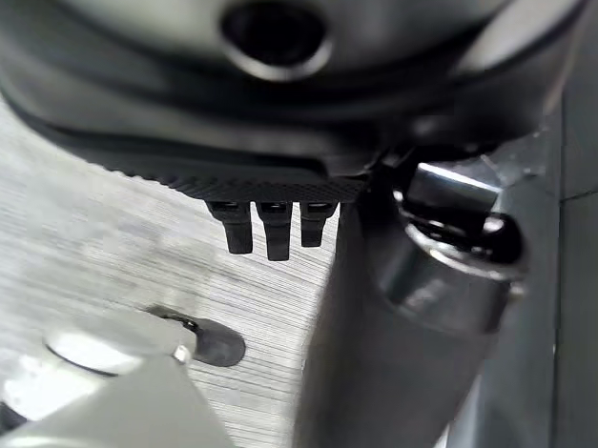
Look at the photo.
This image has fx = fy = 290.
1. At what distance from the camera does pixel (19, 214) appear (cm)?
47.1 cm
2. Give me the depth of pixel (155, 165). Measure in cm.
6.6 cm
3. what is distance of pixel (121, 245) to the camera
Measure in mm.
504 mm
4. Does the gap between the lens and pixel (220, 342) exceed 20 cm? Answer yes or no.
yes
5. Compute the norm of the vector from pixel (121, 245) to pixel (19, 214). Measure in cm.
14.8 cm
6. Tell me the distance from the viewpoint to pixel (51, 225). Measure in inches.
18.9 in
